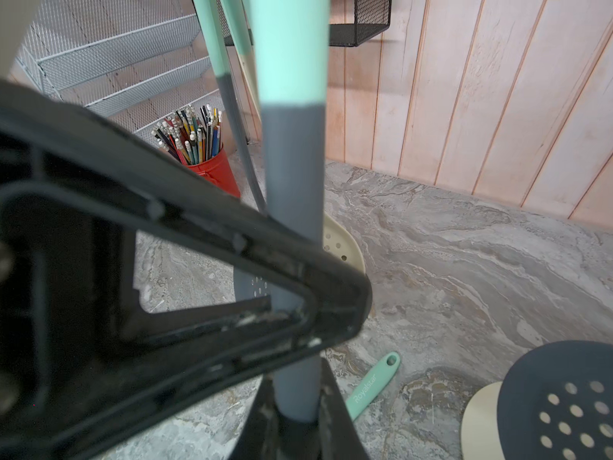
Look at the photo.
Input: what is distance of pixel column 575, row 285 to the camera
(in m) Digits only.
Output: 0.35
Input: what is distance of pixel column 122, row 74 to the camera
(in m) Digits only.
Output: 0.49
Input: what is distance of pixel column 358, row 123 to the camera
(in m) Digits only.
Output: 0.59
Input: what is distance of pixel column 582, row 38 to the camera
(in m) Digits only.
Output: 0.33
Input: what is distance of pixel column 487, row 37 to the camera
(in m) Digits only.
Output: 0.38
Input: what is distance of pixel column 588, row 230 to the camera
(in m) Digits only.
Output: 0.40
